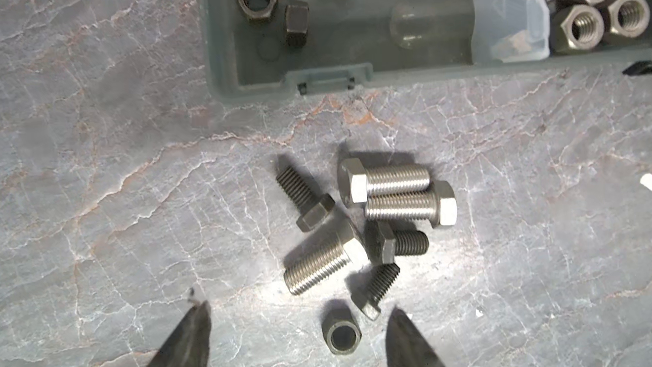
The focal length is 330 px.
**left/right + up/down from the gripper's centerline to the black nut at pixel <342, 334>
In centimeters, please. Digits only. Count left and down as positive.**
(-2.8, 9.9)

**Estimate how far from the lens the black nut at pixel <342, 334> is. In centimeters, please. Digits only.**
19.6

